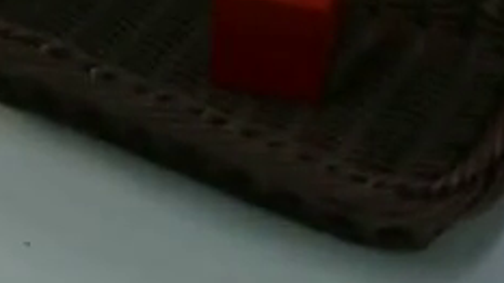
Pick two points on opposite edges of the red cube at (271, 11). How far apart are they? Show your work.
Actual span ≈ 5.2 cm
Endpoints: (212, 2), (338, 22)
Span in pixels = √((338 − 212)² + (22 − 2)²) = 128 px
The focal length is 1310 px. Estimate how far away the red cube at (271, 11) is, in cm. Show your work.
Distance from the camera = focal length × actual span ÷ span in pixels = 1310 × 5.2 ÷ 128 = 53.2 cm
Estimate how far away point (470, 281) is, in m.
0.513
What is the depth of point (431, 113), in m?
0.557
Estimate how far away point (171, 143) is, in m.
0.530
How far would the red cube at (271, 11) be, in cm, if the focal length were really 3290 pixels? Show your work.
Distance from the camera = focal length × actual span ÷ span in pixels = 3290 × 5.2 ÷ 128 = 133.7 cm
